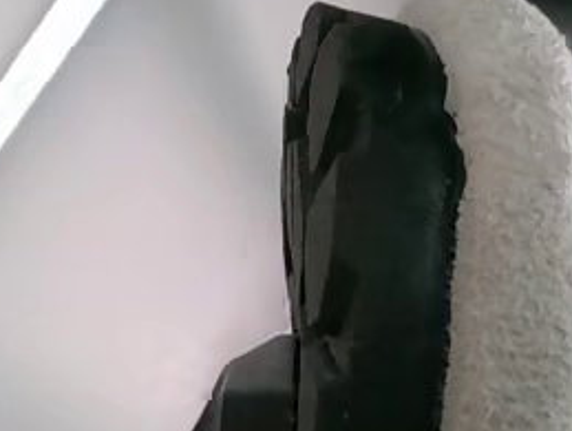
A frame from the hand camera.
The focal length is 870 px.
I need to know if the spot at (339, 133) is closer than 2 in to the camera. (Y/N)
N
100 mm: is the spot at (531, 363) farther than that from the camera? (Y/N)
N
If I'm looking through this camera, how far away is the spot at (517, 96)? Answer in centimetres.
6.7 cm
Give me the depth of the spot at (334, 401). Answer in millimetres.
63 mm
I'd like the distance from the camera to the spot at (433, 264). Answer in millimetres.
65 mm
